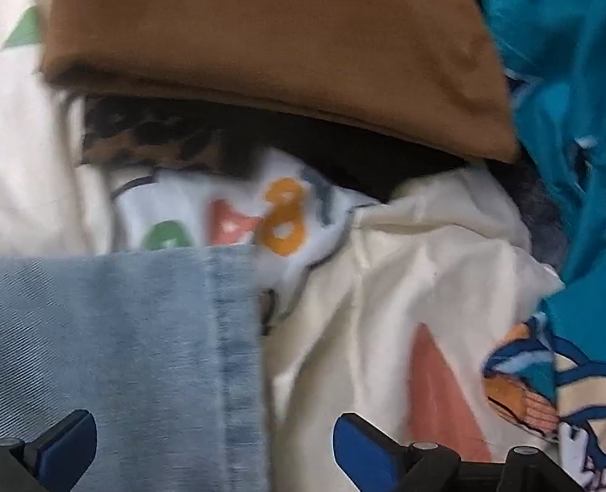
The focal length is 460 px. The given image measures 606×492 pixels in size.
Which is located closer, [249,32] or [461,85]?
[249,32]

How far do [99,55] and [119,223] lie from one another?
3.28 inches

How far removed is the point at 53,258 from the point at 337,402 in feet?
0.496

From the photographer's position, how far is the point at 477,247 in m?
0.266

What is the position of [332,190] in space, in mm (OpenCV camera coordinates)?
(17, -31, 262)

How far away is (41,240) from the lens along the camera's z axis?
19.2 cm

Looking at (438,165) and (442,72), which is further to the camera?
(438,165)

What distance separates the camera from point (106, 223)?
0.674ft

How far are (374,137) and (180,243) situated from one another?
0.386 ft

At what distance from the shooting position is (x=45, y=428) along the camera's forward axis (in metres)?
0.162

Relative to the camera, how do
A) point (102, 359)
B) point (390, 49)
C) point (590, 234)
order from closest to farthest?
1. point (102, 359)
2. point (390, 49)
3. point (590, 234)

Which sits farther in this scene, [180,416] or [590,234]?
[590,234]

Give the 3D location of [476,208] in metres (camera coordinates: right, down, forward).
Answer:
(0.113, -0.027, 0.287)

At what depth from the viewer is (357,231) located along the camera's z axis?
25.8 cm

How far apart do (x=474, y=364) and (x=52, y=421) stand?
0.220 metres

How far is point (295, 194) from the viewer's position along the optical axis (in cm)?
25.0

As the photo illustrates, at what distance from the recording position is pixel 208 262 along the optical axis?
20.2 centimetres

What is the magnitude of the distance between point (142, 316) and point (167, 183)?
69 mm

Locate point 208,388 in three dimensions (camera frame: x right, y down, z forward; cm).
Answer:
(-4.0, 6.1, 19.0)

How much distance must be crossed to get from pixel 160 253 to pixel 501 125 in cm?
21.2

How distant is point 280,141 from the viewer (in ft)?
0.774

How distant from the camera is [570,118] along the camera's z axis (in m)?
0.284

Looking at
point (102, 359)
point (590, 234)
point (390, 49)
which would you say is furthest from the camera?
point (590, 234)
